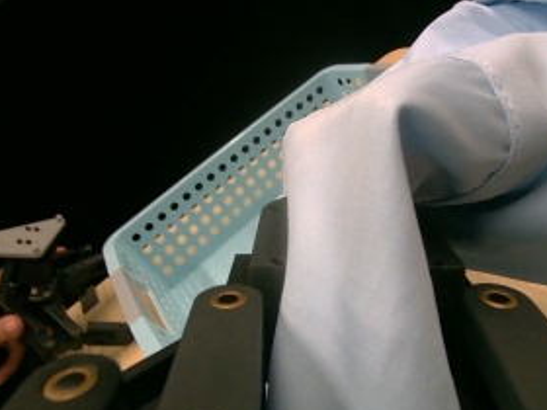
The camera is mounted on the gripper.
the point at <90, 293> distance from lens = 49 cm
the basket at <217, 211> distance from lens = 43 cm
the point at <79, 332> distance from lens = 38 cm
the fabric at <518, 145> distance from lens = 8 cm
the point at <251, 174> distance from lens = 44 cm
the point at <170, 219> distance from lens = 42 cm
